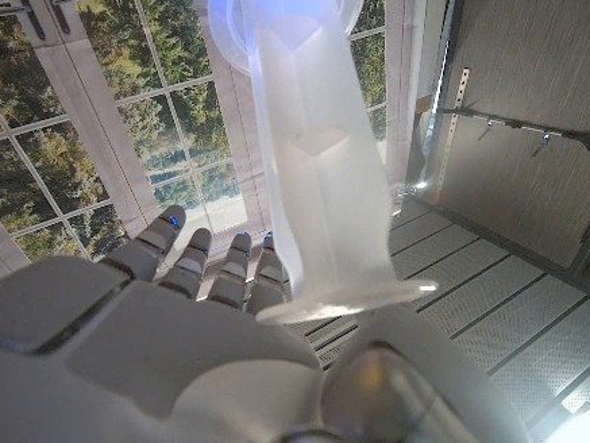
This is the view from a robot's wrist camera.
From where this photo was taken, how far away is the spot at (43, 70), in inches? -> 22.4 in
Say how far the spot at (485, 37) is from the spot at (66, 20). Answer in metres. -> 2.033 m
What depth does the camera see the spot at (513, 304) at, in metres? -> 1.720 m
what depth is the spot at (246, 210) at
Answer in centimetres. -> 92.0 cm
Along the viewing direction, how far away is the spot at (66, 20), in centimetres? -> 55.8 cm
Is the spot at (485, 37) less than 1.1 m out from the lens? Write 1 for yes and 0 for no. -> 0
